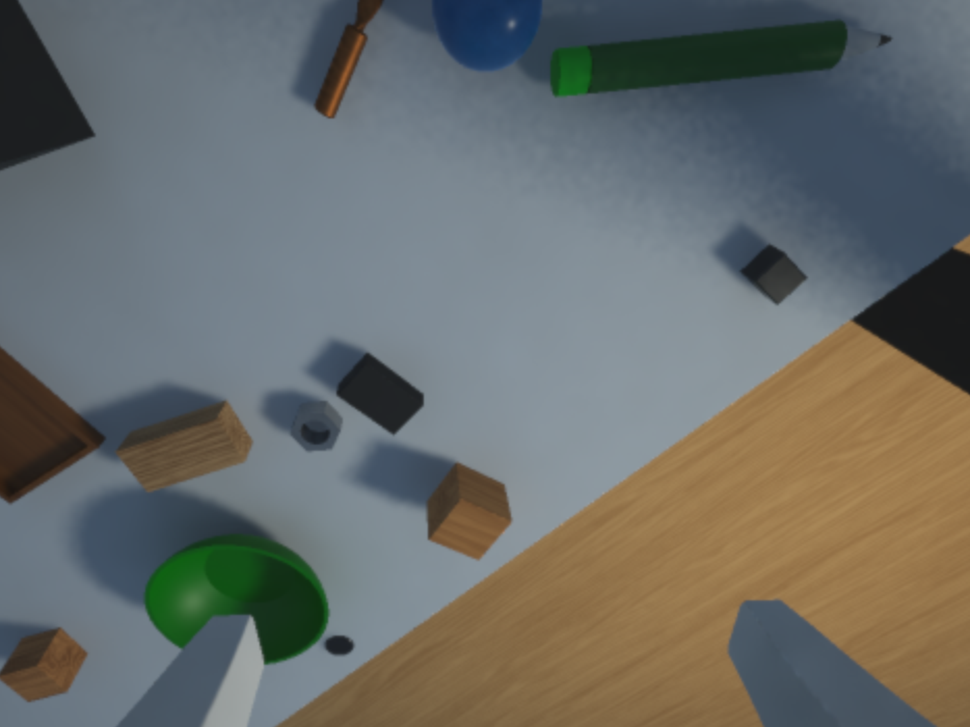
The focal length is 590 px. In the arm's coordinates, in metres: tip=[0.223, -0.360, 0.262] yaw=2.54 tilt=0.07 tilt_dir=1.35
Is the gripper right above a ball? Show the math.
Ball: pixel (487, 5)
Spot straight below the gripper: (446, 271)
Offset right in the image ≈ 0.015 m
Offset up in the image ≈ 0.111 m
Image right, in the arm's axes = (cos(yaw), sin(yaw)) = (cos(2.54), sin(2.54)) = (-0.824, 0.566)
Image up, in the arm's axes = (-sin(yaw), cos(yaw)) = (-0.566, -0.824)
Move = offset right × image right + offset up × image up = 0.015 × (-0.824, 0.566) + 0.111 × (-0.566, -0.824) = (-0.075, -0.083) m
Goal = tip + move = (0.223, -0.360) + (-0.075, -0.083) = (0.148, -0.443) m
Distance to move = √((-0.075)² + (-0.083)²) = 0.112 m
Lined up (within 0.02 m)? 0.112 ≥ 0.02, so no
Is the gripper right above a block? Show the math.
Block: pixel (381, 393)
Spot straight below the gripper: (446, 271)
Offset right in the image ≈ -0.038 m
Offset up in the image ≈ -0.063 m
Image right, in the arm's axes = (cos(yaw), sin(yaw)) = (cos(2.54), sin(2.54)) = (-0.824, 0.566)
Image up, in the arm's axes = (-sin(yaw), cos(yaw)) = (-0.566, -0.824)
Move = offset right × image right + offset up × image up = -0.038 × (-0.824, 0.566) + (-0.063) × (-0.566, -0.824) = (0.067, 0.030) m
Goal = tip + move = (0.223, -0.360) + (0.067, 0.030) = (0.290, -0.330) m
Distance to move = √(0.067² + 0.030²) = 0.073 m
Lined up (within 0.02 m)? 0.073 ≥ 0.02, so no
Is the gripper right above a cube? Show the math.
Cube: pixel (468, 512)
Spot straight below the gripper: (446, 271)
Offset right in the image ≈ 0.008 m
Offset up in the image ≈ -0.132 m
Image right, in the arm's axes = (cos(yaw), sin(yaw)) = (cos(2.54), sin(2.54)) = (-0.824, 0.566)
Image up, in the arm's axes = (-sin(yaw), cos(yaw)) = (-0.566, -0.824)
Move = offset right × image right + offset up × image up = 0.008 × (-0.824, 0.566) + (-0.132) × (-0.566, -0.824) = (0.068, 0.113) m
Goal = tip + move = (0.223, -0.360) + (0.068, 0.113) = (0.291, -0.247) m
Distance to move = √(0.068² + 0.113²) = 0.132 m
Lined up (within 0.02 m)? 0.132 ≥ 0.02, so no
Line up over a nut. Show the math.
Nut: pixel (312, 437)
Spot straight below the gripper: (446, 271)
Offset right in the image ≈ -0.082 m
Offset up in the image ≈ -0.095 m
Image right, in the arm's axes = (cos(yaw), sin(yaw)) = (cos(2.54), sin(2.54)) = (-0.824, 0.566)
Image up, in the arm's axes = (-sin(yaw), cos(yaw)) = (-0.566, -0.824)
Move = offset right × image right + offset up × image up = -0.082 × (-0.824, 0.566) + (-0.095) × (-0.566, -0.824) = (0.121, 0.032) m
Goal = tip + move = (0.223, -0.360) + (0.121, 0.032) = (0.344, -0.328) m
Distance to move = √(0.121² + 0.032²) = 0.125 m
Lined up before moving (within 0.02 m)? 0.125 ≥ 0.02, so no
